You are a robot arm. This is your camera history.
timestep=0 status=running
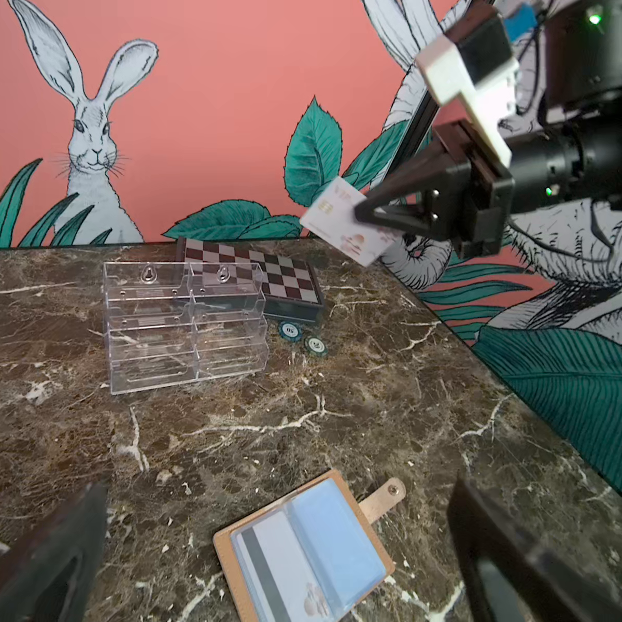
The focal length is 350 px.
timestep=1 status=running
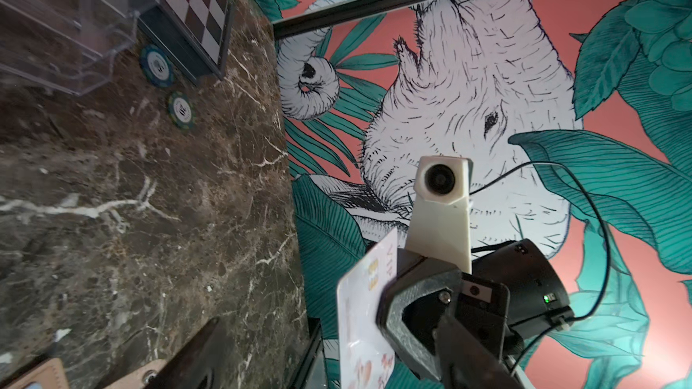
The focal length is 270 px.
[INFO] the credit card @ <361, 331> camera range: 0.12 meters
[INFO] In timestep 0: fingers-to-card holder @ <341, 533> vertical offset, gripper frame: 0.27 meters down
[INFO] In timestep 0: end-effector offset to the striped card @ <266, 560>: 0.00 meters to the left, 0.25 meters down, 0.12 meters forward
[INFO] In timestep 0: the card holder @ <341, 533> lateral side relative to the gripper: right
